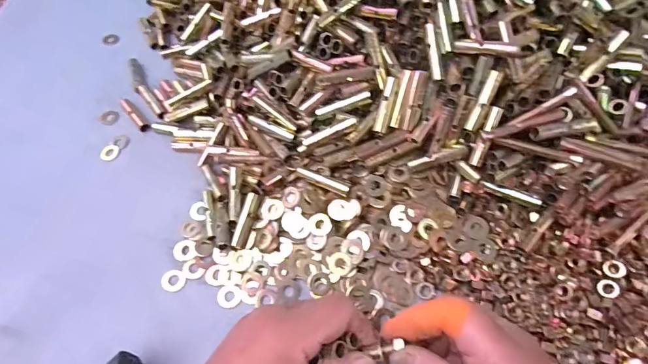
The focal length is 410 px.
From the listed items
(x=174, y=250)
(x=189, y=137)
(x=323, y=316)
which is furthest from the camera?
(x=189, y=137)

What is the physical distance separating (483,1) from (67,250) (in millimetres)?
352

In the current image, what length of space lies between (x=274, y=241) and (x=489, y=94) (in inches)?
7.37

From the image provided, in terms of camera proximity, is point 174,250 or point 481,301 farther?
point 174,250

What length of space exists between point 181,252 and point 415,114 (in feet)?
0.683

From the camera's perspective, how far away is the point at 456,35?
30.2cm

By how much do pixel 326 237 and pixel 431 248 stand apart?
0.078 meters

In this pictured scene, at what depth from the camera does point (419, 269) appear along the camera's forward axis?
11.80 inches

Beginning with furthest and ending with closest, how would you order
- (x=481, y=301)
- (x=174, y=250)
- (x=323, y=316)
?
(x=174, y=250) → (x=481, y=301) → (x=323, y=316)

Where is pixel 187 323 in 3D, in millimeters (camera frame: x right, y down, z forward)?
(-96, 101, 291)

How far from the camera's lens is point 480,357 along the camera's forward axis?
213 millimetres

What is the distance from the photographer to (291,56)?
325mm

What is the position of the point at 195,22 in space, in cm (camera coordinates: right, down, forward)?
(-12.6, -15.7, 40.3)

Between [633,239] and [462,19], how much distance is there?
0.636 ft

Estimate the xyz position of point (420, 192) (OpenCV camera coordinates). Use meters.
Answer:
(0.074, 0.008, 0.314)

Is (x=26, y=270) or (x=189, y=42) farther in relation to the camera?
(x=189, y=42)

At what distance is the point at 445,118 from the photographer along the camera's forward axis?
30.4 cm

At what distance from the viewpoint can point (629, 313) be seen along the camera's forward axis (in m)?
0.270

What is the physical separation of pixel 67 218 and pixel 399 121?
0.860ft

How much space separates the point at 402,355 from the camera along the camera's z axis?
0.229 metres

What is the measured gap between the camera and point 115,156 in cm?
36.5

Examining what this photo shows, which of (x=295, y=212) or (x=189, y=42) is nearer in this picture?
(x=295, y=212)

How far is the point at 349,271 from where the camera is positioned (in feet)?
0.987
